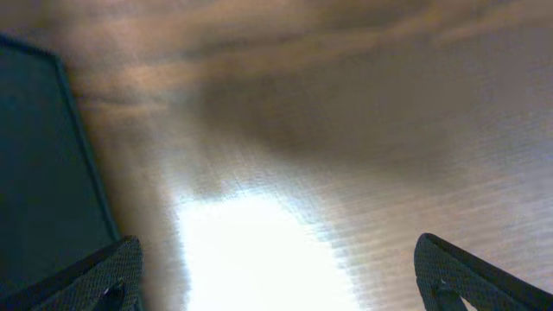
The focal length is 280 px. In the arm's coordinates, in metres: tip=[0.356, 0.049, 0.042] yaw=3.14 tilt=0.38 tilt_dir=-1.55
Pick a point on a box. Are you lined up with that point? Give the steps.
Box: at (39, 164)
Spot straight below the gripper: (275, 214)
Offset right in the image ≈ -0.100 m
Offset up in the image ≈ 0.029 m
Image right, in the arm's axes = (cos(yaw), sin(yaw)) = (cos(3.14), sin(3.14)) = (-1.000, 0.002)
Image up, in the arm's axes = (-sin(yaw), cos(yaw)) = (-0.002, -1.000)
Move = offset right × image right + offset up × image up = -0.100 × (-1.000, 0.002) + 0.029 × (-0.002, -1.000) = (0.100, -0.029) m
Goal = tip + move = (0.356, 0.049) + (0.100, -0.029) = (0.456, 0.020) m
Length of the move = √(0.100² + (-0.029)²) = 0.104 m
Lined up (within 0.02 m)? 0.104 ≥ 0.02, so no
